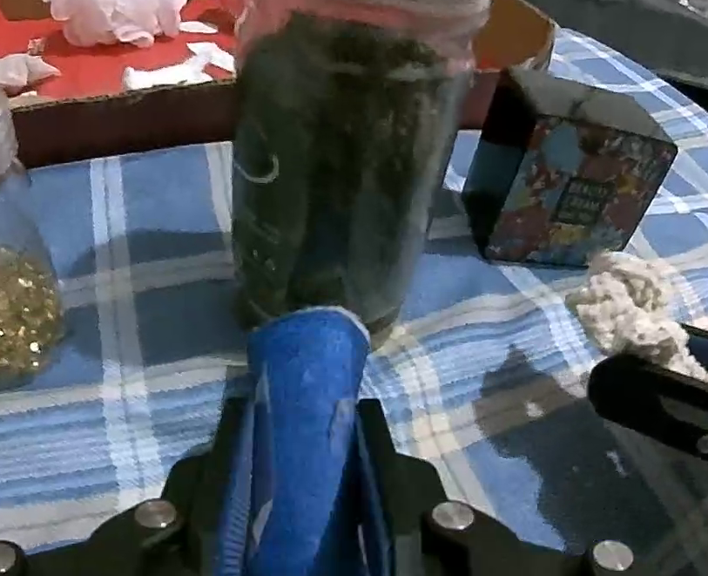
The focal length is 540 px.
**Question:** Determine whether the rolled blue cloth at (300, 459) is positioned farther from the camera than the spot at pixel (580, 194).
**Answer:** No

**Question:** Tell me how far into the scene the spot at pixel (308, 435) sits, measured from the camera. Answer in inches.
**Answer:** 4.2 in

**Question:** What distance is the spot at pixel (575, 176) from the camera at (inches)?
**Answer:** 7.2 in

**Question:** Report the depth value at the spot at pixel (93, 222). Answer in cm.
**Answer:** 18.0 cm

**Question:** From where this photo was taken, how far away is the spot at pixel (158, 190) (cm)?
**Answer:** 19.3 cm

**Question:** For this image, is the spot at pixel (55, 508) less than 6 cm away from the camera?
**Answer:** No

